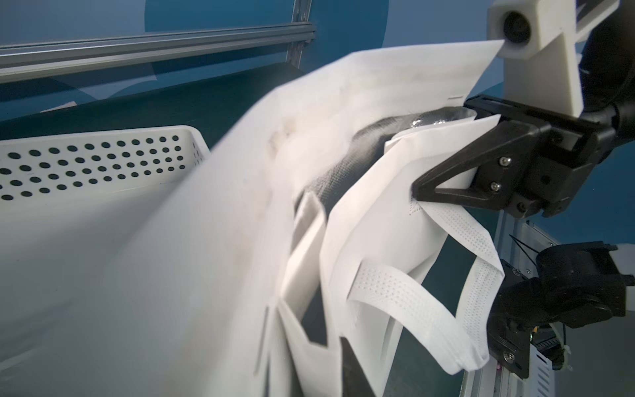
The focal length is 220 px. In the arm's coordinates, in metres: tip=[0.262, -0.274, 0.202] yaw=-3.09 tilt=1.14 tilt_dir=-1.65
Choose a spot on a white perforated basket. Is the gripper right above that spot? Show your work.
White perforated basket: at (87, 185)
Spot straight below the gripper: (267, 370)
Error right in the image ≈ -0.244 m
Error up in the image ≈ 0.173 m
Image right, in the arm's axes = (cos(yaw), sin(yaw)) = (cos(-3.09), sin(-3.09)) = (-0.999, -0.052)
Image up, in the arm's axes = (-sin(yaw), cos(yaw)) = (0.052, -0.999)
Move = error right × image right + error up × image up = -0.244 × (-0.999, -0.052) + 0.173 × (0.052, -0.999) = (0.253, -0.160) m
Goal = tip + move = (0.262, -0.274) + (0.253, -0.160) = (0.515, -0.434) m
Distance to move = √(0.253² + (-0.160)²) = 0.299 m
Lined up (within 0.02 m)? 0.299 ≥ 0.02, so no
